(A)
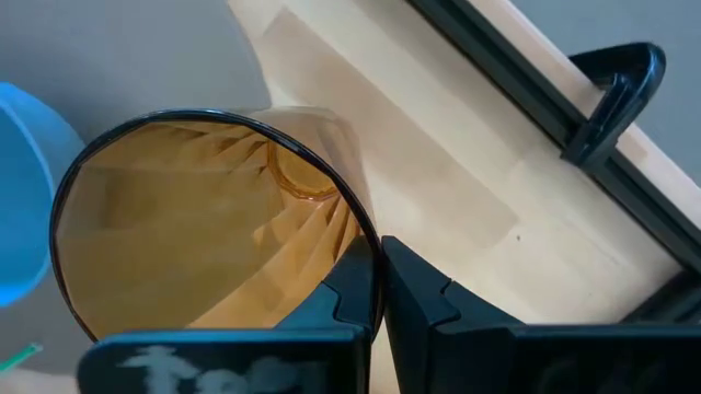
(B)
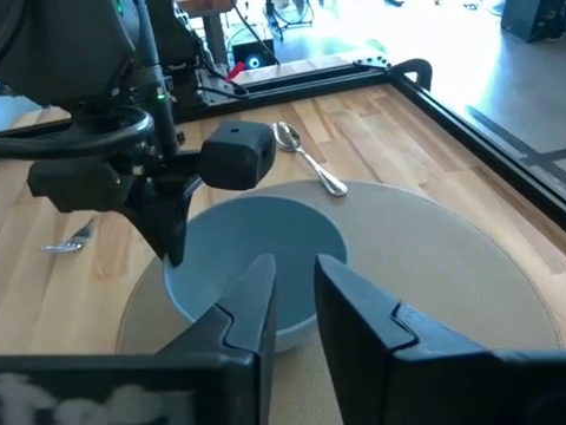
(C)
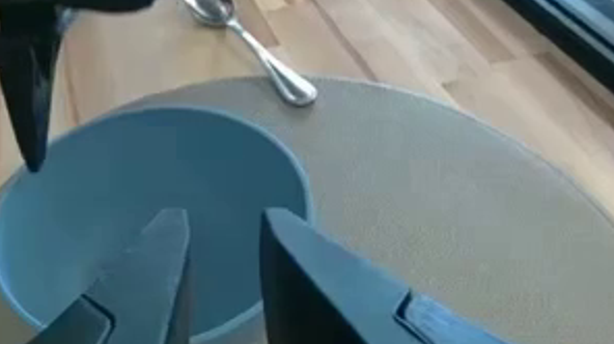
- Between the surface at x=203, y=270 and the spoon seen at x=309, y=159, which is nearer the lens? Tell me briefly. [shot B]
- Pretty sure it's the surface at x=203, y=270.
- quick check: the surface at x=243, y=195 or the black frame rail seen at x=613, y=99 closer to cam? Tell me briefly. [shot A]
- The surface at x=243, y=195 sits closer.
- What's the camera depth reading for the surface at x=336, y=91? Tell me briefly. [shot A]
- Estimated at 24.3 centimeters.
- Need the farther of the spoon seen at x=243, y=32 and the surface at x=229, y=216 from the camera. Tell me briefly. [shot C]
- The more distant is the spoon seen at x=243, y=32.
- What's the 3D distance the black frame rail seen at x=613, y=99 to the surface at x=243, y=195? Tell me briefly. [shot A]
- It comes to 21.5 centimeters.
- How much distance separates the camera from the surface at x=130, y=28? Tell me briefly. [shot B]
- Depth: 19.1 centimeters.
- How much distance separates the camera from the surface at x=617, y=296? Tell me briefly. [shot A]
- About 26.3 centimeters.
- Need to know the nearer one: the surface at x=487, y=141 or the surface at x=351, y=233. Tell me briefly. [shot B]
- The surface at x=351, y=233.
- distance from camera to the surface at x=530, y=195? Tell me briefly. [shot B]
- The depth is 43.2 centimeters.
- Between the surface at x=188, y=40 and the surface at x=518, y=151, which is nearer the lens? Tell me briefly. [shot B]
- The surface at x=188, y=40 is in front.
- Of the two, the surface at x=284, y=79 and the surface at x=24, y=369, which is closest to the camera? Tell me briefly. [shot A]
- The surface at x=284, y=79 sits closer.
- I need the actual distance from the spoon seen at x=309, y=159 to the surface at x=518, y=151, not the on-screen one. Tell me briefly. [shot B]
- Somewhere around 178.9 centimeters.
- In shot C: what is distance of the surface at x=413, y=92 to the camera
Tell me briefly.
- It's 48.3 centimeters away.
